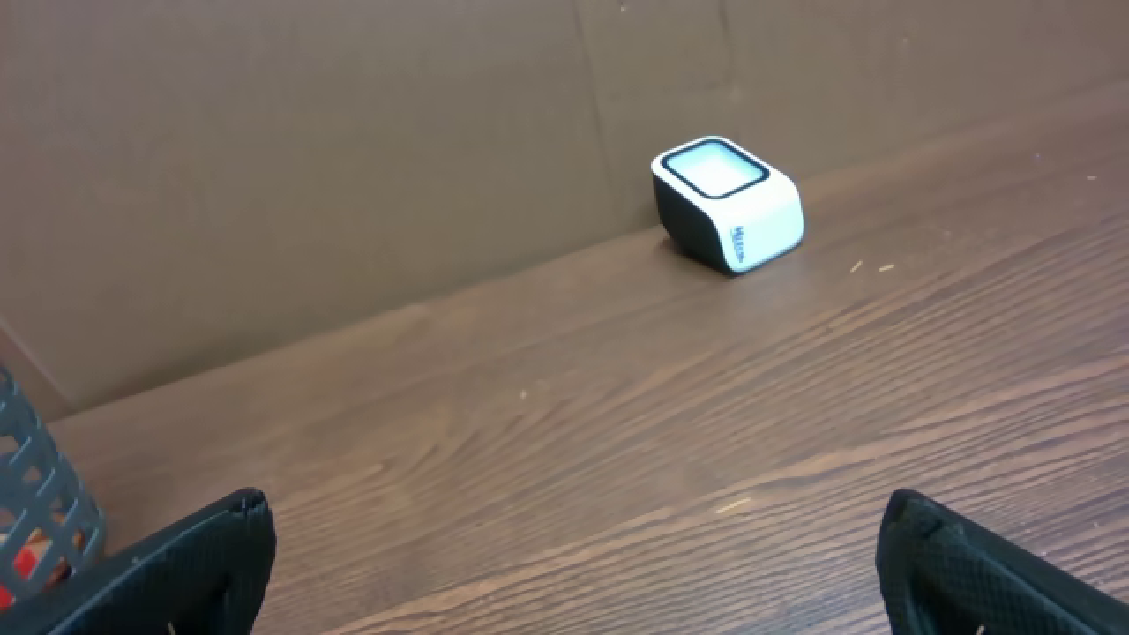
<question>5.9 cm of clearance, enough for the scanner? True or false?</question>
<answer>false</answer>
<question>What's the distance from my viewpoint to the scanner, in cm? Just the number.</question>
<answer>48.5</answer>
